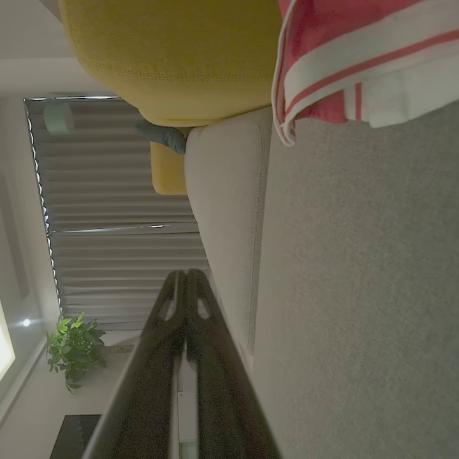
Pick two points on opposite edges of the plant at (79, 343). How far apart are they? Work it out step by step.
Physical size ≈ 71.0 cm
Edges: (50, 369), (97, 329)
Size in pixels = √((97 − 50)² + (369 − 329)²) = 62 px
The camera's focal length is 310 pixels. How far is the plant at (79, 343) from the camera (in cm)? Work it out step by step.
Depth = focal length × physical size / size in pixels = 310 × 71.0 / 62 = 355.0 cm
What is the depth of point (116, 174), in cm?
373.3
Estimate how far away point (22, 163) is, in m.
3.632
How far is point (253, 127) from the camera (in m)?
0.619
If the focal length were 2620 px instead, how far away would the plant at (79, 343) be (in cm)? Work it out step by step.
Depth = focal length × physical size / size in pixels = 2620 × 71.0 / 62 = 3000.3 cm
